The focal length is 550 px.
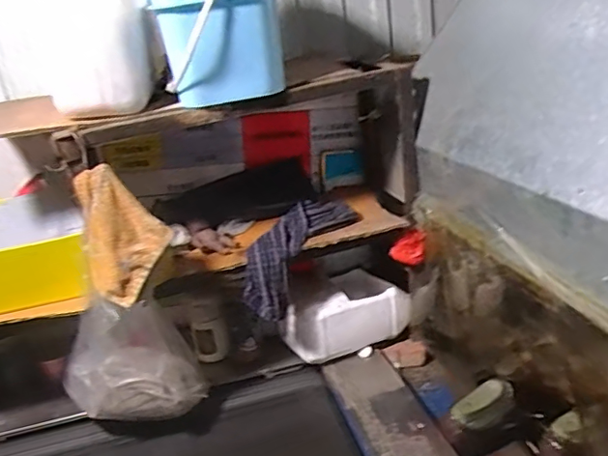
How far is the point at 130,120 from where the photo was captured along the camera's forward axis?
0.868 meters

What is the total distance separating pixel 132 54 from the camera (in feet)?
3.376

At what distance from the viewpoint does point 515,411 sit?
3.157ft

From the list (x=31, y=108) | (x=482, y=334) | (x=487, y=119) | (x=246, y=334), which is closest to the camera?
(x=487, y=119)

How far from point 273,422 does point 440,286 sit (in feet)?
1.397

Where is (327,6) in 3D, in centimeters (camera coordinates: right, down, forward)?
(4.9, -47.0, 116.0)

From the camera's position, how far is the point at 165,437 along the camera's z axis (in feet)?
3.280

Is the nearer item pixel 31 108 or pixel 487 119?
pixel 487 119

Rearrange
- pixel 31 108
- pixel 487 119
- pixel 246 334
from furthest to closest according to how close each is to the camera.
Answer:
pixel 246 334
pixel 31 108
pixel 487 119

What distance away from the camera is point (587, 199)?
631mm

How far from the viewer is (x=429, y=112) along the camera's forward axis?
0.977m

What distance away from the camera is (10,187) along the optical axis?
1.073 meters

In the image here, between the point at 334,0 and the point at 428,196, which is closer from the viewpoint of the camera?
the point at 428,196

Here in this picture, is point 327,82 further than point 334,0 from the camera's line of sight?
No

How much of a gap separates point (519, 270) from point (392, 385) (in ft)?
1.416

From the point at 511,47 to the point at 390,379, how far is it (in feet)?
2.225

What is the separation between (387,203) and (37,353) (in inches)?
31.93

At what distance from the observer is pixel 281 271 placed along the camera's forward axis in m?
1.000

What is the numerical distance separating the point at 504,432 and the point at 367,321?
1.097 feet

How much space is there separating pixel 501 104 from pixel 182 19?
1.602ft

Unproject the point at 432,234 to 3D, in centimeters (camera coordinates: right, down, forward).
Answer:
(23.9, 1.2, 101.6)

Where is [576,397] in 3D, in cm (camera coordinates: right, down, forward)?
(46.4, 28.9, 93.1)

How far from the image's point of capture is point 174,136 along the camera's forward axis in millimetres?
1098
